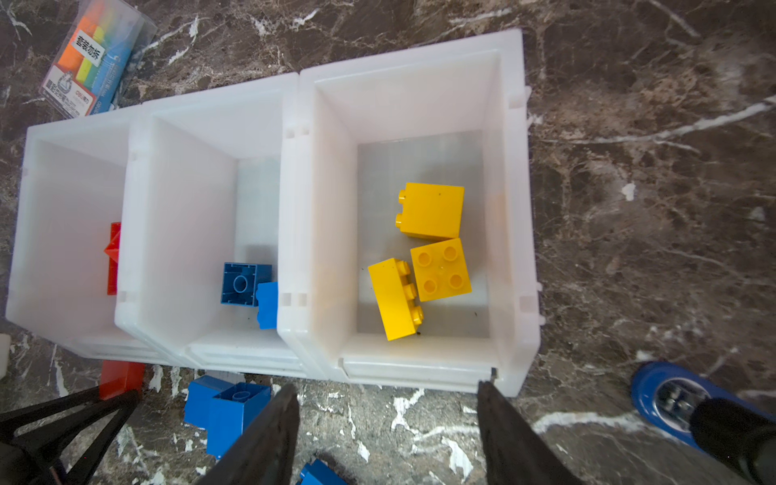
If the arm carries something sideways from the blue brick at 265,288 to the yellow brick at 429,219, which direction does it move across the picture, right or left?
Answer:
right
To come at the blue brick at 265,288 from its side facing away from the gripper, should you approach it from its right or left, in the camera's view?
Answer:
left
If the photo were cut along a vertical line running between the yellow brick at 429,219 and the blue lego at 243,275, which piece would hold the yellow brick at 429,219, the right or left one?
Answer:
right
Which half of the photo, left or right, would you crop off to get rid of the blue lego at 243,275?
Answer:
left
